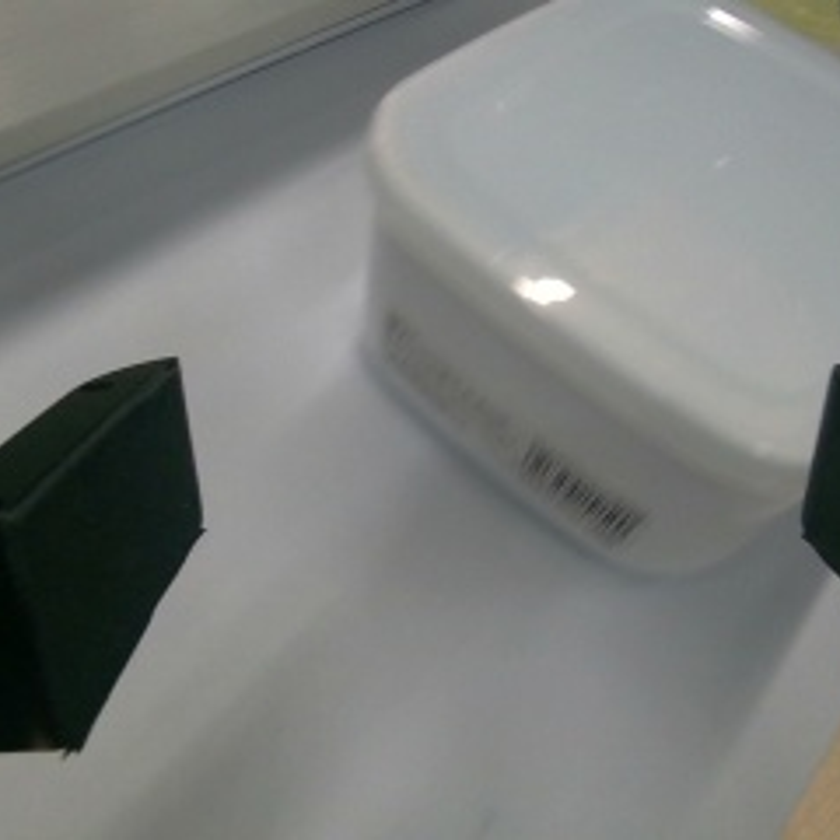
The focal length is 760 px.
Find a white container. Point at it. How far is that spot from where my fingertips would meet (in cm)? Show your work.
Where the fingertips would meet: pixel (519, 433), depth ≈ 11.2 cm
White container: pixel (638, 348), depth ≈ 12.9 cm
Forward = object depth − fingertip depth = 12.9 − 11.2 = 1.7 cm
Right of the fingertips ≈ 2.2 cm
Down from the fingertips ≈ -1.4 cm
Distance = √(forward² + right² + down²) = √(1.7² + 2.2² + (-1.4)²) = 3.1 cm
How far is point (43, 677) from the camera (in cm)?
7.0
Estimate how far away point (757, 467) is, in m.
0.124
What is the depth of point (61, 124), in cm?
20.2
